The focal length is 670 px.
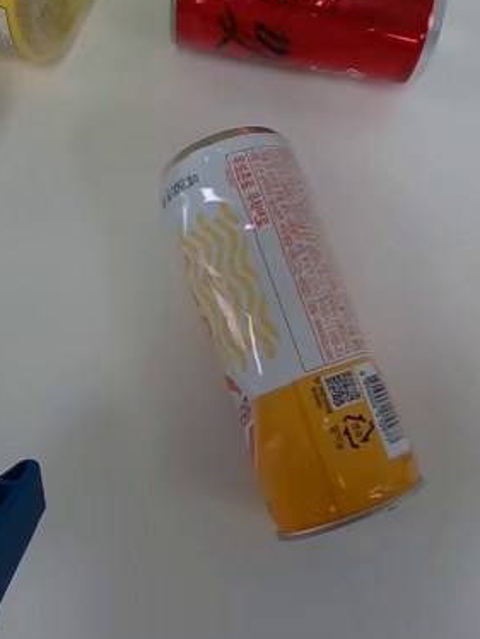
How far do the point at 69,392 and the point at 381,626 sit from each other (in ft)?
0.463

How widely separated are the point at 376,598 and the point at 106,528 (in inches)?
3.93

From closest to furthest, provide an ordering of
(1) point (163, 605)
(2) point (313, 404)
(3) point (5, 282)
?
(2) point (313, 404) → (1) point (163, 605) → (3) point (5, 282)

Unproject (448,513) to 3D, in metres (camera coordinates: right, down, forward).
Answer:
(0.079, 0.073, 0.253)

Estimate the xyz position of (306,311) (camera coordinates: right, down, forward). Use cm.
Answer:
(2.1, -0.3, 21.1)

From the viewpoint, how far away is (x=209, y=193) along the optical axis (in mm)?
222

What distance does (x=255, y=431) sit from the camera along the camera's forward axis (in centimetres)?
21.5

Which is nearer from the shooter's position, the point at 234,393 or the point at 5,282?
the point at 234,393

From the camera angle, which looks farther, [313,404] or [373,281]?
[373,281]

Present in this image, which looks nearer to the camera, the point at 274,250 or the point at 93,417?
the point at 274,250

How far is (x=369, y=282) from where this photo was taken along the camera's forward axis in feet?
0.888

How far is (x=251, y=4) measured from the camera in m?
0.246

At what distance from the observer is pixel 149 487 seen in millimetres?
248

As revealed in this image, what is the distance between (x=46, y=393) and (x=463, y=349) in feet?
0.533

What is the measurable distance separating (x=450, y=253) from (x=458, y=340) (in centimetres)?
3.7

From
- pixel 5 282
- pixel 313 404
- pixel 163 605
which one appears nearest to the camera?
pixel 313 404

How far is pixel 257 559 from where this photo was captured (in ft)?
0.804

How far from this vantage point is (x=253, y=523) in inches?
9.75

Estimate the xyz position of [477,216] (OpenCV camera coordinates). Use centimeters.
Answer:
(10.2, -4.5, 28.1)

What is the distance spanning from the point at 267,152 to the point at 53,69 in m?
0.116

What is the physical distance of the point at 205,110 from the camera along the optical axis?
282 mm

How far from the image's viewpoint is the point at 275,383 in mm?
209

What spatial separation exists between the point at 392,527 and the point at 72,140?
197 mm
